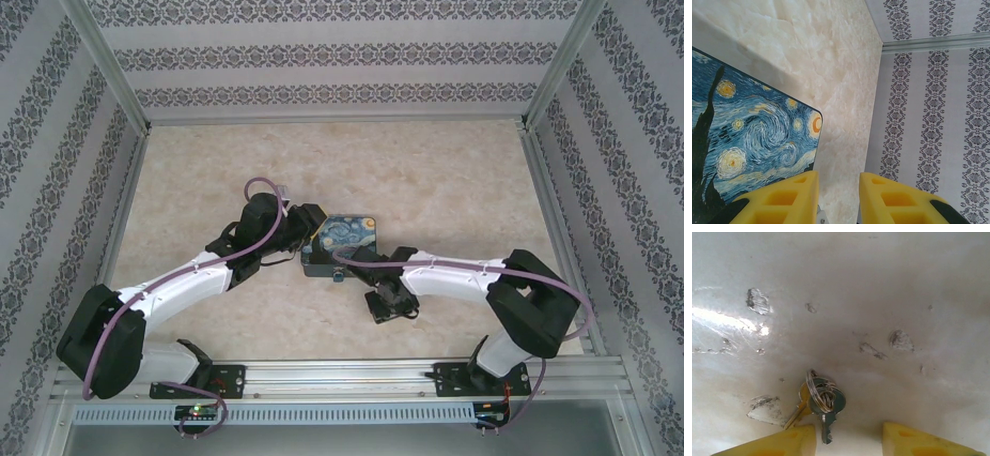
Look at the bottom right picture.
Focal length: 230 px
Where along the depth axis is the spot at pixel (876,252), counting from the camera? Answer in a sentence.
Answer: The depth at the spot at pixel (876,252) is 63 mm.
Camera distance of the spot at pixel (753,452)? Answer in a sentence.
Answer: The spot at pixel (753,452) is at a depth of 70 mm.
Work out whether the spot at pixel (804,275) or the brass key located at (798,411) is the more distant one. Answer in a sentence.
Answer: From the camera's viewpoint, the farther of the spot at pixel (804,275) and the brass key located at (798,411) is the brass key located at (798,411).
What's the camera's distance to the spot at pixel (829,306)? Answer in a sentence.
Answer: The depth at the spot at pixel (829,306) is 69 mm.
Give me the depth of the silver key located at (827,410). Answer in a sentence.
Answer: The distance between the lens and the silver key located at (827,410) is 81 mm.
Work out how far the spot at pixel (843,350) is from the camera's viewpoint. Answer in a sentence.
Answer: The spot at pixel (843,350) has a depth from the camera of 75 mm.
